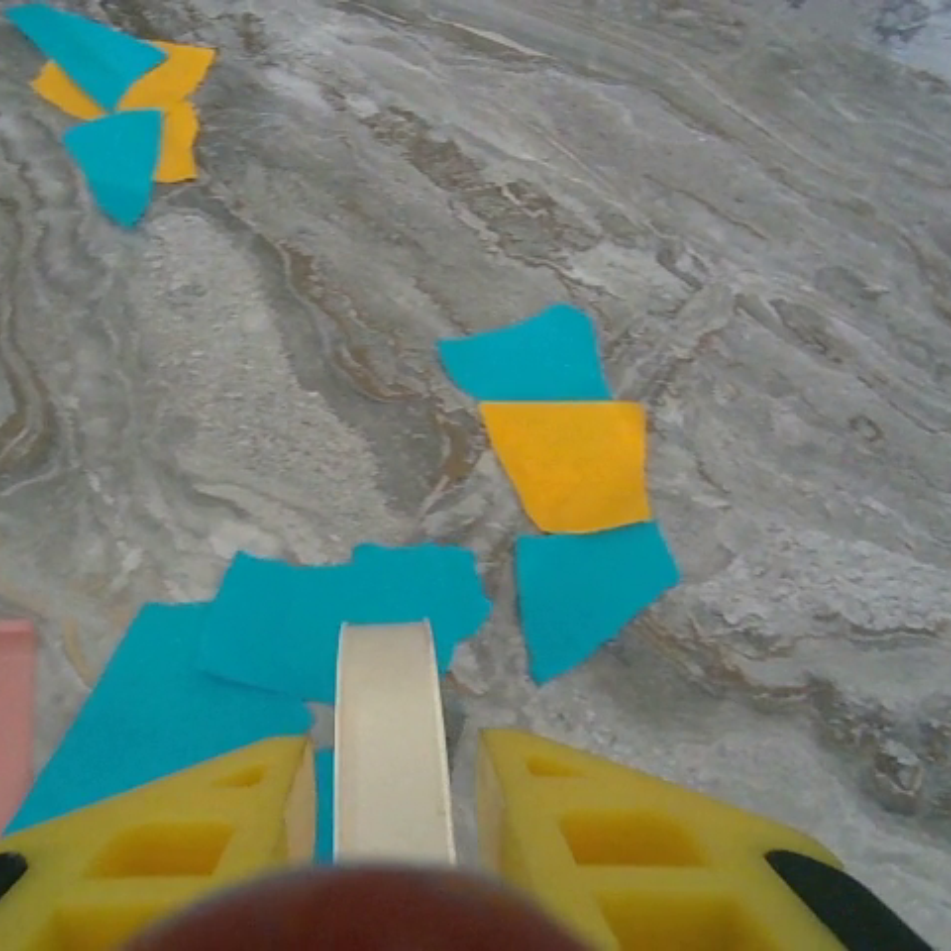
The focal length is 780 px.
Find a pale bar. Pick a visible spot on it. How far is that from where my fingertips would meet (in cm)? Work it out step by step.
Where the fingertips would meet: at (393, 769), depth ≈ 9.3 cm
Pale bar: at (391, 714), depth ≈ 9.1 cm
Forward = object depth − fingertip depth = 9.1 − 9.3 = -0.2 cm
Right of the fingertips ≈ 0.0 cm
Down from the fingertips ≈ -0.7 cm
Total distance = √(forward² + right² + down²) = √((-0.2)² + 0.0² + (-0.7)²) = 0.7 cm
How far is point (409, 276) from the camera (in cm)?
32.4
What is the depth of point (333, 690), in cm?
24.7
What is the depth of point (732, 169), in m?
0.381
